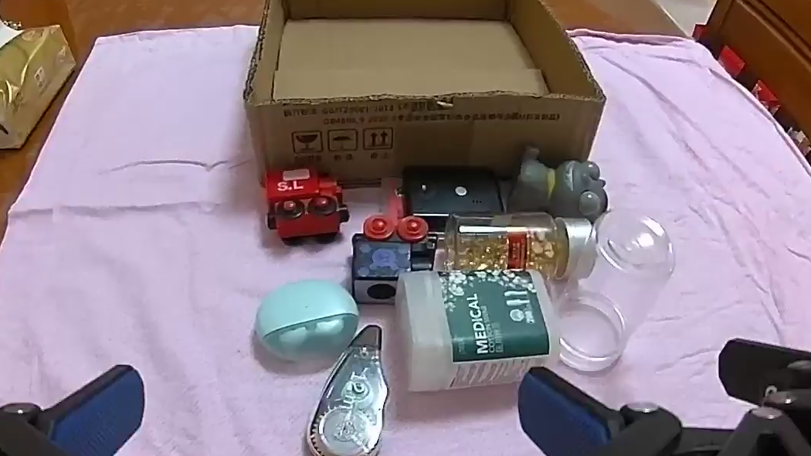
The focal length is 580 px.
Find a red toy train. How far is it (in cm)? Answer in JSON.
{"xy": [307, 205], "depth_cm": 36.9}
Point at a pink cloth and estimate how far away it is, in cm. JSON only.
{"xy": [139, 254], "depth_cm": 37.8}
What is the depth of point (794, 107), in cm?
52.2
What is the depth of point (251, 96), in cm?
36.9
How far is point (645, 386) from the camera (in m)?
0.302
